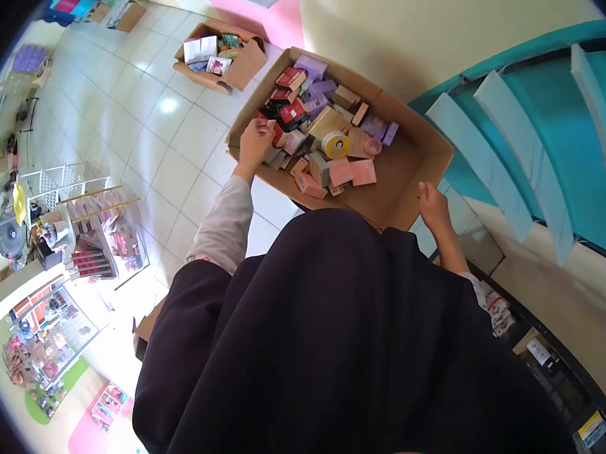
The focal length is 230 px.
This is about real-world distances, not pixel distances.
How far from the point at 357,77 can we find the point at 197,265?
56.6 cm

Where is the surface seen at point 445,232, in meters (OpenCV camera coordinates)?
(0.258, 0.008, 0.367)

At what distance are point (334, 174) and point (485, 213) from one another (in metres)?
1.145

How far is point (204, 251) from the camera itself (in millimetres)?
325

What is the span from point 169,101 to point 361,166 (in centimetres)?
122.7

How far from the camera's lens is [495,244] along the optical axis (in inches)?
46.16

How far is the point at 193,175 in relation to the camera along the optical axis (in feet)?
4.126

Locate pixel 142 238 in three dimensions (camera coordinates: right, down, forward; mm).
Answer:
(-1073, 69, 1288)

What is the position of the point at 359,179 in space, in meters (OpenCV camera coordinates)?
(0.179, -0.154, 0.719)

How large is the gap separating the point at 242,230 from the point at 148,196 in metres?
1.314

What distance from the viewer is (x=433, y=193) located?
1.325ft

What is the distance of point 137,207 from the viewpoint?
1283 mm

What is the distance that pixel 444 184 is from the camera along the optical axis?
1172 mm

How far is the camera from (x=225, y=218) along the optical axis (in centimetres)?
36.3

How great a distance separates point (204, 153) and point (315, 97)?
2.833ft

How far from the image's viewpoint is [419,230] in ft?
1.868

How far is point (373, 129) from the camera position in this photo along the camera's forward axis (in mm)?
668
